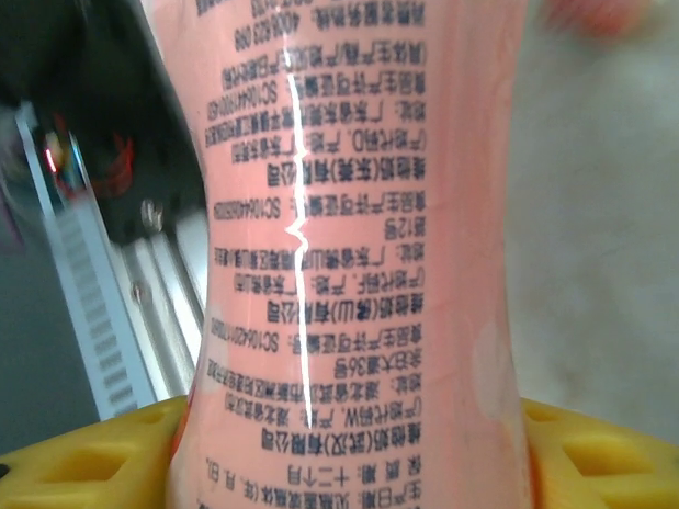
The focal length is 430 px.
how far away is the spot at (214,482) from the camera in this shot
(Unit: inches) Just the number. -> 2.3
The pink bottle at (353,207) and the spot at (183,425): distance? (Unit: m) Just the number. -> 0.045
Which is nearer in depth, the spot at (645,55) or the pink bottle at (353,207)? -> pink bottle at (353,207)
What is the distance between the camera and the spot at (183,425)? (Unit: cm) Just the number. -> 6.9
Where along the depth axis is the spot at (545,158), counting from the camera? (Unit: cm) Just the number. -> 23.2
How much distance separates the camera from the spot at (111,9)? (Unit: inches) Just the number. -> 12.0
